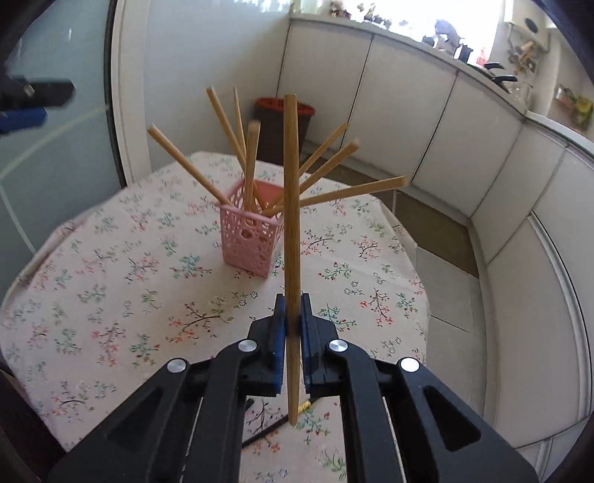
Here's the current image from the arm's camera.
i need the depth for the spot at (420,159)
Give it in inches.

~37.1in

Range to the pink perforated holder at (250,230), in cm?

~25.4cm

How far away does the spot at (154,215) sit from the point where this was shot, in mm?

~349mm

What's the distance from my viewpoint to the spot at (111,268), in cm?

~26.0cm

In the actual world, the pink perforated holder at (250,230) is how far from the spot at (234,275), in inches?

~3.2in

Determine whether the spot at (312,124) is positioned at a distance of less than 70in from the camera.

yes

